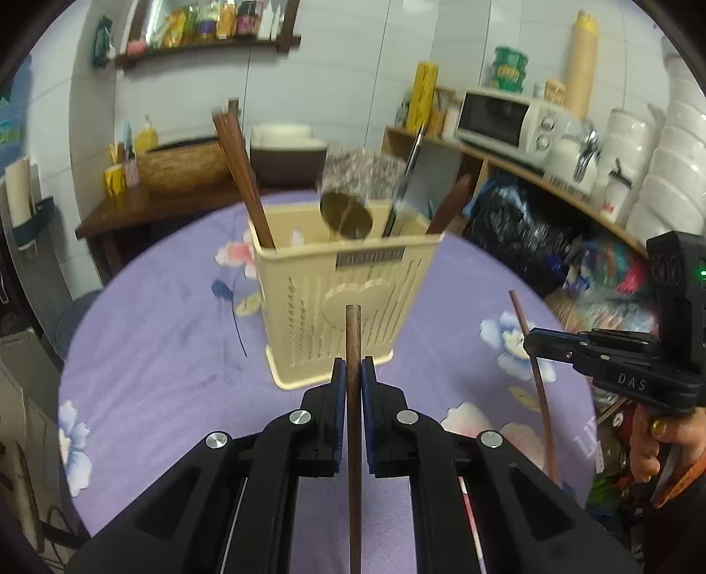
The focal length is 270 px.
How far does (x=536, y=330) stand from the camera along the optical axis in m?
0.169

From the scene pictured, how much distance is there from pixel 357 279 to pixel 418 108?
3.827 feet

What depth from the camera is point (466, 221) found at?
862 mm

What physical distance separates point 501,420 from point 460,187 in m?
0.242

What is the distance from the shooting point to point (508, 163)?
0.708 m

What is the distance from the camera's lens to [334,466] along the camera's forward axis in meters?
0.066

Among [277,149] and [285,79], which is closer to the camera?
[277,149]

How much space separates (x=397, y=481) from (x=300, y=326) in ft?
0.513

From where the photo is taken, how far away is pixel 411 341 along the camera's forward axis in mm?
324

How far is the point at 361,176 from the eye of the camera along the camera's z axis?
796 mm

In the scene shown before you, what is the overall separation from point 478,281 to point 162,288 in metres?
0.522

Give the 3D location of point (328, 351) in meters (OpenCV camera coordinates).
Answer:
(-0.023, 0.049, 0.238)

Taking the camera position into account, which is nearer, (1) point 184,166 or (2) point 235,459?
(2) point 235,459

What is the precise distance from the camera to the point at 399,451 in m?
0.067

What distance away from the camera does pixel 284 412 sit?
228 mm

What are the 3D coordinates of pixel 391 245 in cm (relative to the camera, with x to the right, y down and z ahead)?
(2.6, -3.5, 18.3)

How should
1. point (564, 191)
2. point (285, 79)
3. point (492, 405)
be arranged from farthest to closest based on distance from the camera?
point (285, 79) > point (564, 191) > point (492, 405)

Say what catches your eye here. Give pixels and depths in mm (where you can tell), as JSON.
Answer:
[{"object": "brown chopstick", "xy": [353, 344]}, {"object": "wicker basket", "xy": [185, 163], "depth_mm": 570}, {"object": "microwave", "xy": [507, 119], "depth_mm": 688}, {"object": "purple flowered tablecloth", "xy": [167, 353], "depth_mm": 247}, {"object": "cream perforated utensil holder", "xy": [339, 305]}]
